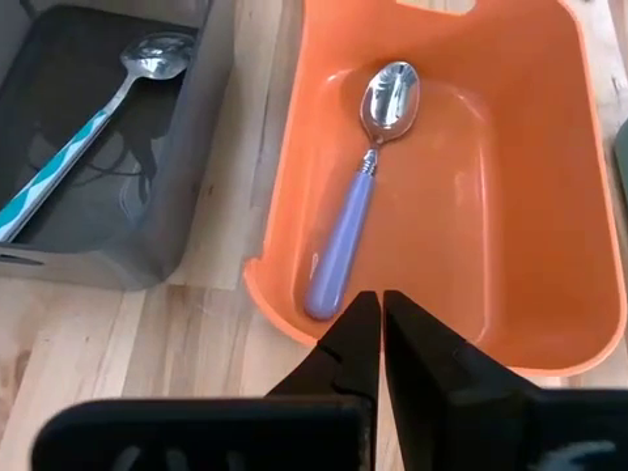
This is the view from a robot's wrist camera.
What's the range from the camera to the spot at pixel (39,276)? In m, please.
0.207 metres.
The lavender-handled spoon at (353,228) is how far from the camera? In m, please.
0.231 metres.
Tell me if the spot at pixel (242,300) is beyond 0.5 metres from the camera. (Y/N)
N.
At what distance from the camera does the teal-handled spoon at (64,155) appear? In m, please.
0.231 metres.
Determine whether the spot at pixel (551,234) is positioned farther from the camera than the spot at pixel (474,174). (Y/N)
N.
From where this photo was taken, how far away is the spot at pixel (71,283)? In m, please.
0.214 metres.
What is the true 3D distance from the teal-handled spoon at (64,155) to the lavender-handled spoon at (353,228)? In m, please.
0.157 metres.
